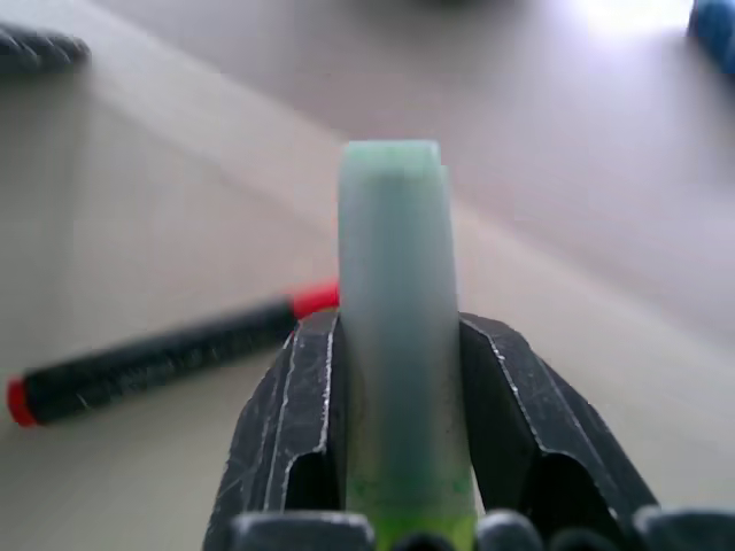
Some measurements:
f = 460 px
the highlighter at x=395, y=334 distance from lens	3.3 in
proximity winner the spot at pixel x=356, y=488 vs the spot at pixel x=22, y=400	The spot at pixel x=356, y=488
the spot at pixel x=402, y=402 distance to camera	3.2 in
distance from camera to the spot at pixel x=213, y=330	6.5 in
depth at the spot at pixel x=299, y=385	2.6 in
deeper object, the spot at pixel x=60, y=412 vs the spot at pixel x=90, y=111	The spot at pixel x=90, y=111
